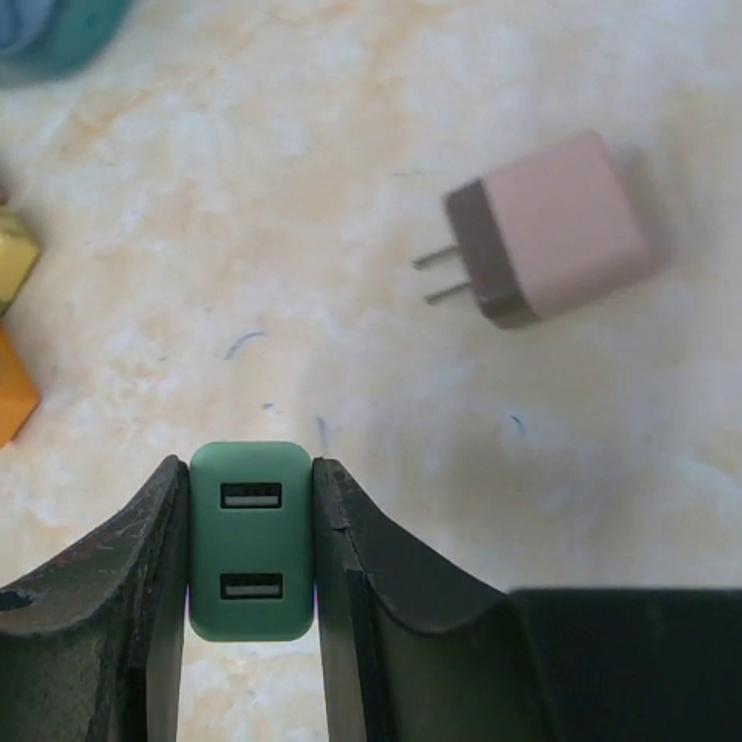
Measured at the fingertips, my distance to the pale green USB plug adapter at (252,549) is 21 mm.
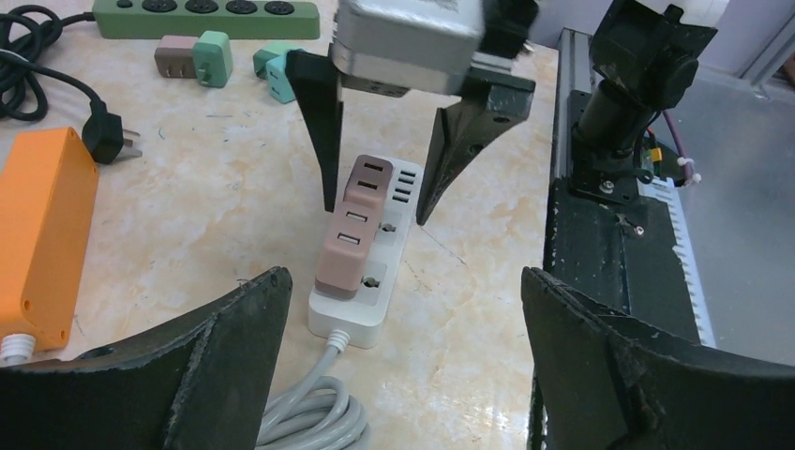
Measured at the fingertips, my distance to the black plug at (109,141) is 300 mm.
